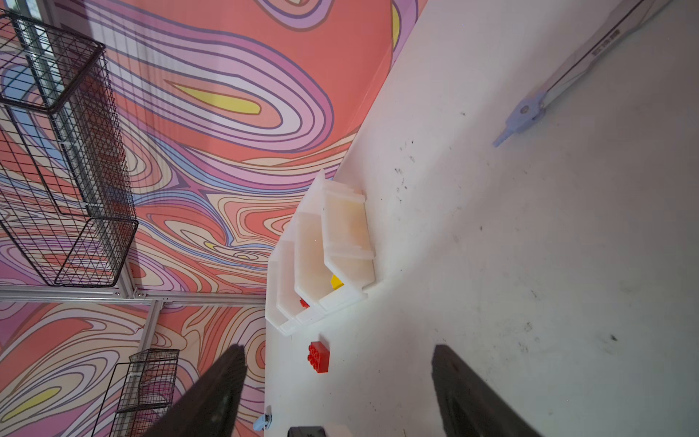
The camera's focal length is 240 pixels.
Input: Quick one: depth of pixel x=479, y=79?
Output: Its depth is about 9.4 inches.
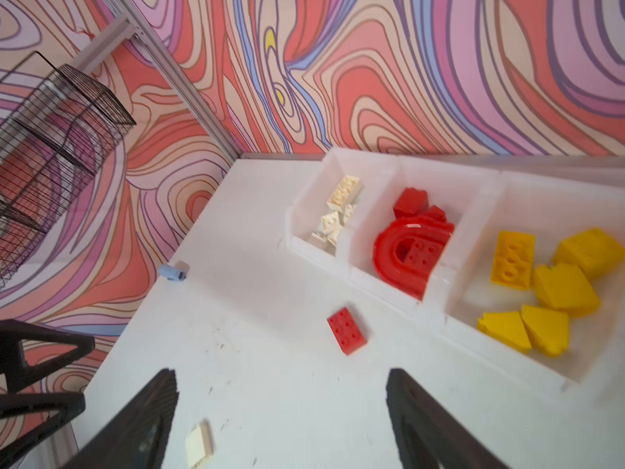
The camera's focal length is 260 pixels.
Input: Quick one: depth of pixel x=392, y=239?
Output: Its depth is about 14.9 inches.
